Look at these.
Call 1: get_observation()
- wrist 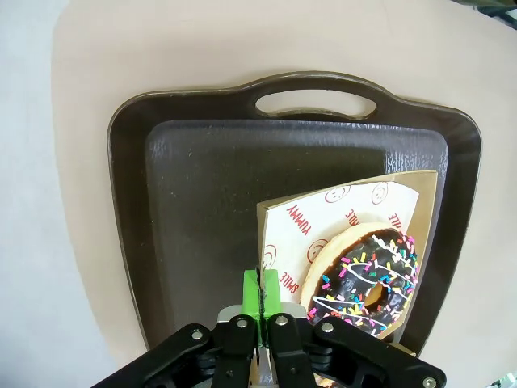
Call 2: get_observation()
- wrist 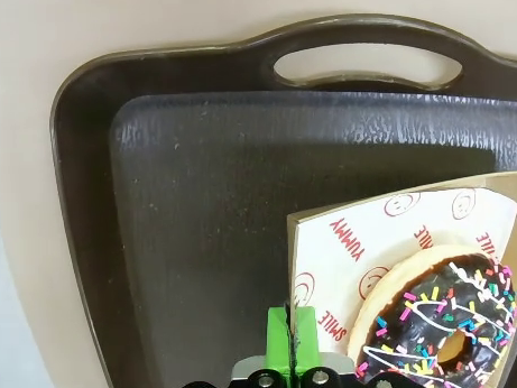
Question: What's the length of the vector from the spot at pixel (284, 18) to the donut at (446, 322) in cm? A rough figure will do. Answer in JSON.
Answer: {"value_cm": 15}

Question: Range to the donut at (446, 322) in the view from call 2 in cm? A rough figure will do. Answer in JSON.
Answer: {"value_cm": 16}

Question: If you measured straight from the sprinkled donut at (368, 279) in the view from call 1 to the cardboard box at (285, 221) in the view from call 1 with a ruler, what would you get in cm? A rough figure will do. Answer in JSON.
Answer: {"value_cm": 7}

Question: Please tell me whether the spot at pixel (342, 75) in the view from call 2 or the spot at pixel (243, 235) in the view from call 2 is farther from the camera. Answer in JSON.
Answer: {"value": "spot at pixel (243, 235) in the view from call 2"}

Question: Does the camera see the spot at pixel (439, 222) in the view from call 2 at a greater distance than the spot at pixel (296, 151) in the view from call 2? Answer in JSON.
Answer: {"value": false}

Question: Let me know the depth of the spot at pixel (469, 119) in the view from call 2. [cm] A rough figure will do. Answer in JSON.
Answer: {"value_cm": 18}

